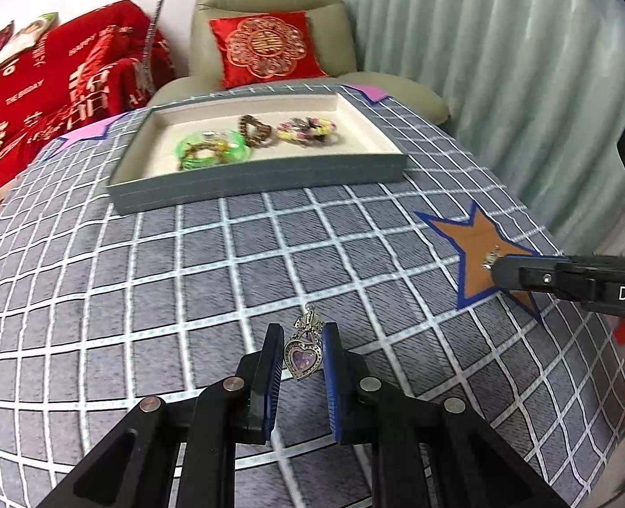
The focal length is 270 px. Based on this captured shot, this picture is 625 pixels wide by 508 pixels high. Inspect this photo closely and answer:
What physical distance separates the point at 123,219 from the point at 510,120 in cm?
92.3

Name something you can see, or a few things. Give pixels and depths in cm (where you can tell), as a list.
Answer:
- green bangle (216, 148)
- pink-and-yellow bead bracelet (307, 129)
- silver pendant (302, 355): 11.9 cm
- grey cloth (131, 277): 17.2 cm
- shallow grey-blue tray (255, 183): 24.0 cm
- red embroidered cushion (266, 47): 84.5 cm

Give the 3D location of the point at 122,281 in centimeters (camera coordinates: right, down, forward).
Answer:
(-14.1, 2.0, 16.9)

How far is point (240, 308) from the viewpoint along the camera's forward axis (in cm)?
16.9

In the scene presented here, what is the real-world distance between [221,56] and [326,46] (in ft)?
1.537

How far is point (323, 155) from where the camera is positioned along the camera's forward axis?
238mm

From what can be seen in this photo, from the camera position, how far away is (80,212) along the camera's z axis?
8.25 inches

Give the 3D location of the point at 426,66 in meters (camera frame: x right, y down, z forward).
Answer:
(0.454, -0.736, 0.826)

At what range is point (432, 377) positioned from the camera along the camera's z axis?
14.9 centimetres

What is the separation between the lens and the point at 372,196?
10.31 inches

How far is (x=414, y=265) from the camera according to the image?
209 mm

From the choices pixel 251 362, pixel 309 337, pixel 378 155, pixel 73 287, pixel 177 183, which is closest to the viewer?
pixel 251 362

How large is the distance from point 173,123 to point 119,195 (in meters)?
0.200

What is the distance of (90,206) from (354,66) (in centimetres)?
128.6

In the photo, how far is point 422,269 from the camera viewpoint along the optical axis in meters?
0.207

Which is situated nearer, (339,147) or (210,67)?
(339,147)

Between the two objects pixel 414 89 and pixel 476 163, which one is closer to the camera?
pixel 476 163

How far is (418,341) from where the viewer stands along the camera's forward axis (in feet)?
0.543
